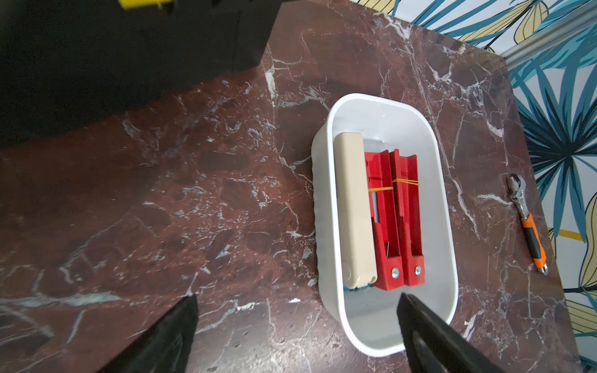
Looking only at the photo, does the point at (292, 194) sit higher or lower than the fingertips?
higher
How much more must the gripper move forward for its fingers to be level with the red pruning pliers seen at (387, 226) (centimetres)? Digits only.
13.0
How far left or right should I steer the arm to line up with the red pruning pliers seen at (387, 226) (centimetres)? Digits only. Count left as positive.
-10.3
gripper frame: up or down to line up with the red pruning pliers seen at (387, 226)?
down
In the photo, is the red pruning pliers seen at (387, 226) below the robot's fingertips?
no
